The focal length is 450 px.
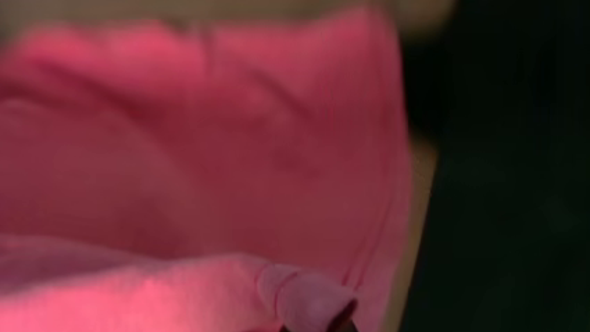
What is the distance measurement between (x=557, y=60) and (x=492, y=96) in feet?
0.221

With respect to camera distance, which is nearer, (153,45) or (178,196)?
(178,196)

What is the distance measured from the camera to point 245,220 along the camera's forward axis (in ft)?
1.411

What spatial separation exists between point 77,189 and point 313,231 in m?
0.241

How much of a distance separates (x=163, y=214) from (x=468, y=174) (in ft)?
0.955

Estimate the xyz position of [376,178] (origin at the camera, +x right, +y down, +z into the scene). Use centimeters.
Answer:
(7.7, 1.2, 42.1)

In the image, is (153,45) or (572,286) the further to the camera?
(153,45)

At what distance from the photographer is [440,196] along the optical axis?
0.407 m

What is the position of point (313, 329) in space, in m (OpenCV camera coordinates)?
(0.003, 0.030, 0.081)

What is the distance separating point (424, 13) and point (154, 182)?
1.053 feet

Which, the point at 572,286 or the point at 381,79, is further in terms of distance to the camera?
the point at 381,79

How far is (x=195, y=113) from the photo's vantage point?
47.3cm

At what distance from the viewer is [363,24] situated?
45.7cm

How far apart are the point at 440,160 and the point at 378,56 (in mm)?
121

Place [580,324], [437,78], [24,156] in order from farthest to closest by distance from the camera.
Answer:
[24,156] → [437,78] → [580,324]

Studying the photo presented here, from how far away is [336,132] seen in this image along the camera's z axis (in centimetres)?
43.9

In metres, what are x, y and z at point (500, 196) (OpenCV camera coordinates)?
(0.184, 0.027, 0.394)

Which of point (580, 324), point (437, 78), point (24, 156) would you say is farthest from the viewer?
point (24, 156)

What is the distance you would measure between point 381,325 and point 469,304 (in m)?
0.079

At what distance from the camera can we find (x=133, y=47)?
1.607 ft

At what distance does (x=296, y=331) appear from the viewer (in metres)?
0.080

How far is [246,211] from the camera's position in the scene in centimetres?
43.3

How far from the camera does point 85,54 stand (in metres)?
0.498
